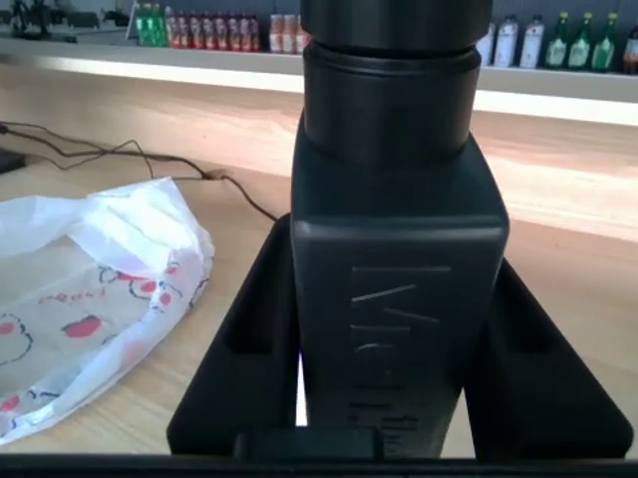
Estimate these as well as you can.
Is the surface at column 113, row 205 nearer than 1000 millimeters to the camera or not? Yes or no?
Answer:
yes
How much farther away does the surface at column 153, row 20 sit than the surface at column 496, row 371? Report lengths in mm.
Answer:
It's 2048 millimeters farther away.
Please compute the straight-line distance between the surface at column 496, row 371 and the surface at column 31, row 345. Report lengths in mm.
Answer:
418 millimeters or so.
Which one is closer up, the surface at column 145, row 355 or the surface at column 89, row 243?
Answer:
The surface at column 145, row 355 is closer.
